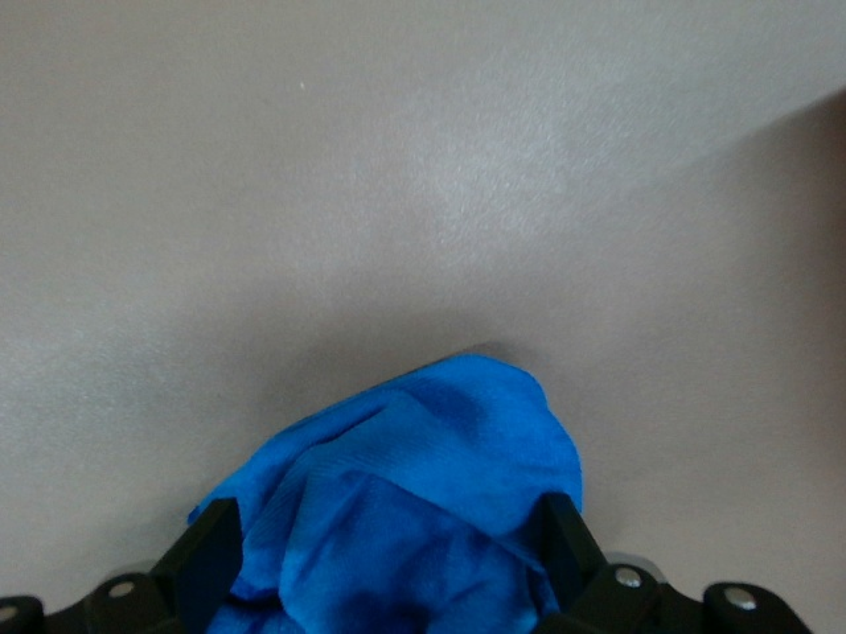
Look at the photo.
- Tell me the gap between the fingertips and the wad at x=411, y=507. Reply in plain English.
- The separation between the fingertips and the wad at x=411, y=507 measures 0.021 m.
